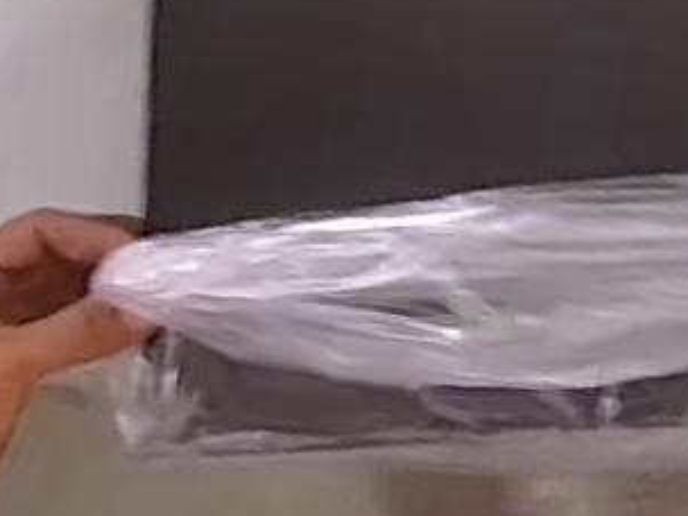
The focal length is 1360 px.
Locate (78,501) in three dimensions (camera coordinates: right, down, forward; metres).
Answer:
(-0.242, 0.225, 1.300)

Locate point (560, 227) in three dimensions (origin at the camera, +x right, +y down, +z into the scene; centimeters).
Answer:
(6.7, -1.0, 42.0)

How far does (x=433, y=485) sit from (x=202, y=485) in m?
0.227

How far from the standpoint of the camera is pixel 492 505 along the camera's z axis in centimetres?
135.4

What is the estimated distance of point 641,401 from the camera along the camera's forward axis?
43.1 cm

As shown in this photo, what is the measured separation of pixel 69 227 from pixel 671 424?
8.40 inches

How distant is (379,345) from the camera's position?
0.430 meters

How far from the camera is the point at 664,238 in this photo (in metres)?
0.417

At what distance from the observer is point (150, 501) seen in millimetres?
1305

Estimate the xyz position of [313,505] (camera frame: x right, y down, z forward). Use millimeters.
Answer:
(-28, 233, 1289)

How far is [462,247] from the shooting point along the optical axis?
16.62 inches

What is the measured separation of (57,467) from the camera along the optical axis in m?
1.292

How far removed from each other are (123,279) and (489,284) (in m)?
0.121

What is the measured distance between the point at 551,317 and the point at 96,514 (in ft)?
3.134

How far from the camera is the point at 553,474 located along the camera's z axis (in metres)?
1.274

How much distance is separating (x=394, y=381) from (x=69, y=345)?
10.8 cm

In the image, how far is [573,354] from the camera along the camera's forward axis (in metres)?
0.423

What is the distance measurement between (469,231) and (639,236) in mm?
53
